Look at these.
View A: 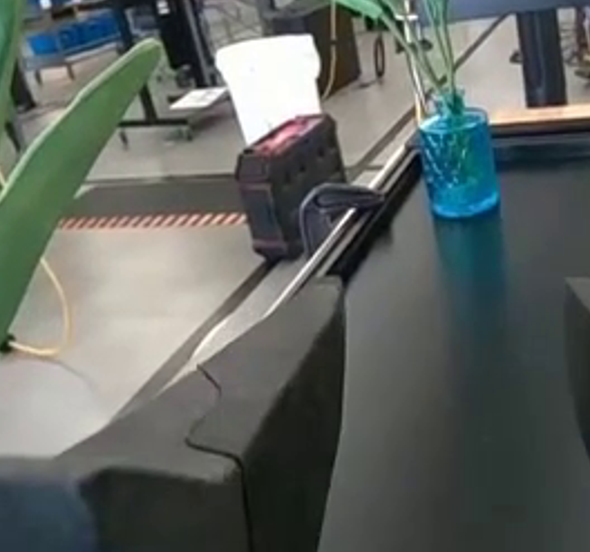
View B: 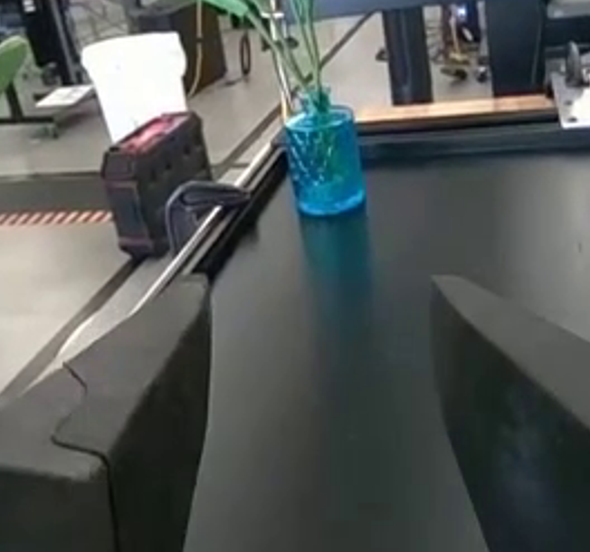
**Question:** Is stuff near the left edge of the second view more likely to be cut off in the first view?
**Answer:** no

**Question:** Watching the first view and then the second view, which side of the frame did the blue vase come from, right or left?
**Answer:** right

